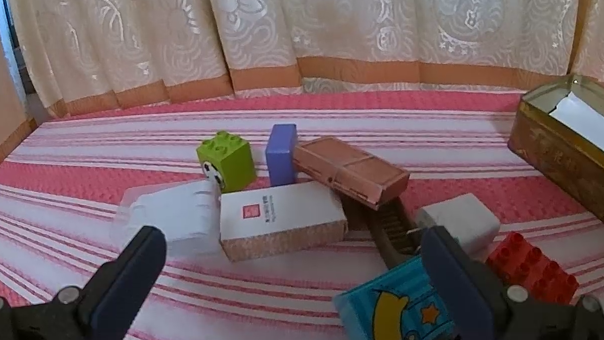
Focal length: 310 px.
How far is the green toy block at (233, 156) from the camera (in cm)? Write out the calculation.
True size ≈ 3.3 cm
Opposite edges: (216, 170), (249, 144)
Apparent size = √((249 − 216)² + (170 − 144)²) = 42 px
Distance = focal length × true size / apparent size = 310 × 3.3 / 42 = 24.4 cm
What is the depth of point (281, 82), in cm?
38.4
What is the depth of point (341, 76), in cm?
39.0
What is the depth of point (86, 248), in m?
0.197
